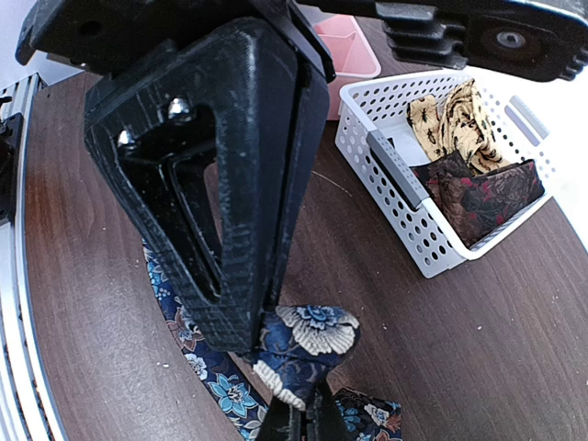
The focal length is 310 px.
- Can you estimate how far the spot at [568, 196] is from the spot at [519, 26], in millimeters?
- Straight line: 536 mm.
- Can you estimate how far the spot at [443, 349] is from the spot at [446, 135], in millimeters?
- Straight line: 268 mm.
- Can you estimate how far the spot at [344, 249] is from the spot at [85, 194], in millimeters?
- Straight line: 291 mm.
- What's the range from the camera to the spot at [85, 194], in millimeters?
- That's 295 mm.
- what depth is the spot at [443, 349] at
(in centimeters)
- It's about 26.6 cm away.
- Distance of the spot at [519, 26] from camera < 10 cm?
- yep
